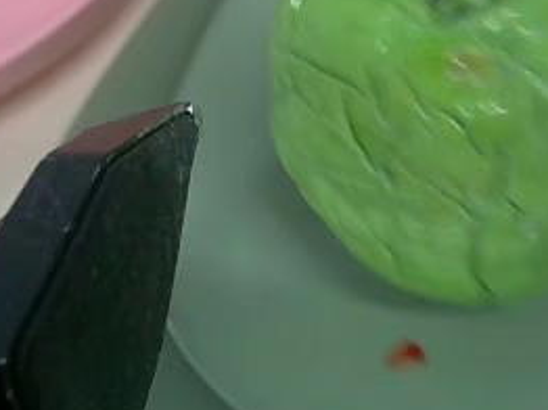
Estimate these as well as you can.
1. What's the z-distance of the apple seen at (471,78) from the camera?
11.6 cm.
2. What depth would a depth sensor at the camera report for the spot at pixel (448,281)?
13.5 cm.
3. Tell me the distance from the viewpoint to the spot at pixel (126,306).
8.2 cm.
